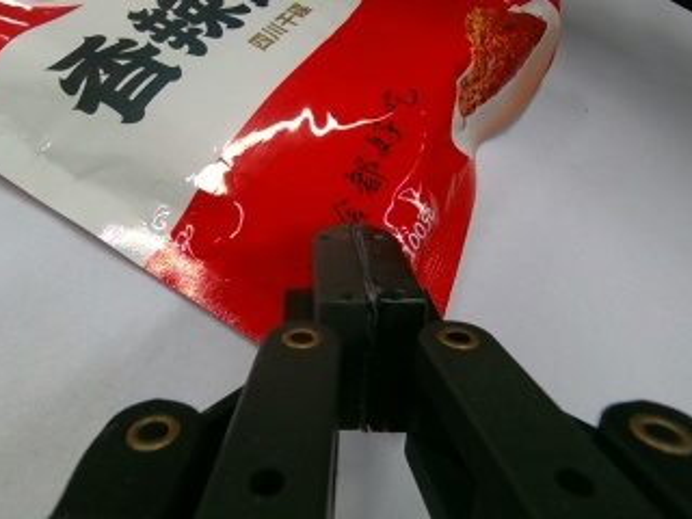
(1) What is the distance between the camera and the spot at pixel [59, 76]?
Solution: 10.9 centimetres.
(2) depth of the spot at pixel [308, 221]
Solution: 9.8 centimetres.
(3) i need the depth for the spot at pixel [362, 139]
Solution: 11.5 centimetres.
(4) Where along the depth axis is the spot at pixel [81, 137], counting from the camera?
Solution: 10.7 centimetres.
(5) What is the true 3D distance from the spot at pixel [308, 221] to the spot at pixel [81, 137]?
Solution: 6.0 centimetres.
